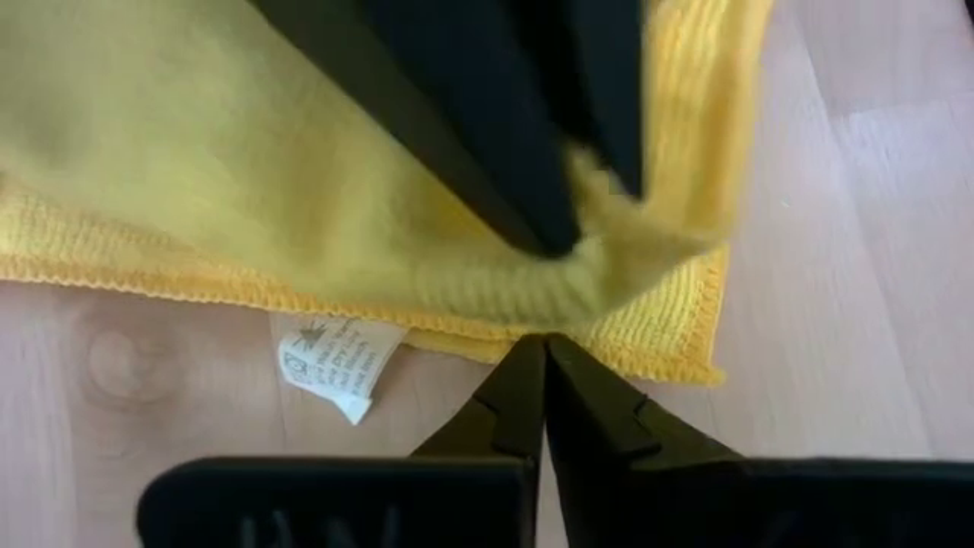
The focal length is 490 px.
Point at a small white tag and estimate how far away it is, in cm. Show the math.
Position in the image: (332, 355)
Opposite edges: (290, 331), (377, 375)
Span in the image = sqrt((377 - 290)^2 + (375 - 331)^2) = 97 px
True span ≈ 2.3 cm
Depth = focal length * true span / span in the image = 490 * 2.3 / 97 = 11.6 cm
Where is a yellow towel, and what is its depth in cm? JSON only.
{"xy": [180, 128], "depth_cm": 11.6}
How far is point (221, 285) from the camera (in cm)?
11.4
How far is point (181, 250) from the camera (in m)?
0.116
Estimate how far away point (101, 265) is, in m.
0.114
